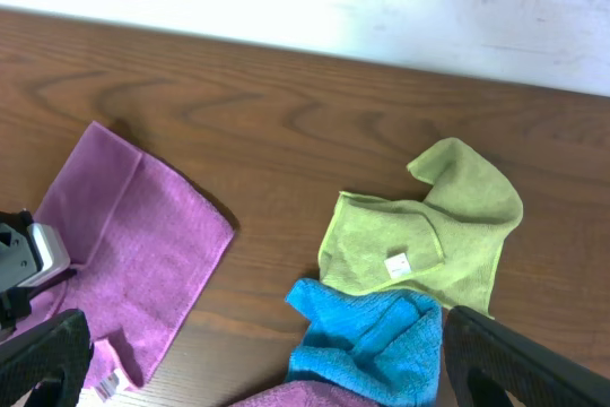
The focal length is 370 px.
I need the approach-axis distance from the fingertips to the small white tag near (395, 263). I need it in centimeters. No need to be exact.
approximately 24 cm
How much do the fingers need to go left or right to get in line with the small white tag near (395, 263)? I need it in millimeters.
136 mm right
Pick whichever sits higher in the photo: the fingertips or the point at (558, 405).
the fingertips
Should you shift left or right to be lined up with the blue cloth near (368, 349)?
right
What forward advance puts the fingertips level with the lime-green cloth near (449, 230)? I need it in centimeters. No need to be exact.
approximately 25 cm
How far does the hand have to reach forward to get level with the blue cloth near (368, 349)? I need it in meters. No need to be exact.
approximately 0.21 m
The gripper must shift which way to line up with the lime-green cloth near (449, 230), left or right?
right
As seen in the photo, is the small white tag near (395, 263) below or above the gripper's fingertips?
above
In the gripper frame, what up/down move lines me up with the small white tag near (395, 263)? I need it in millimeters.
142 mm down
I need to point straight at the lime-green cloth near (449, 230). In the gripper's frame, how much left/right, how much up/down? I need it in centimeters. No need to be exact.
19 cm right, then 11 cm down
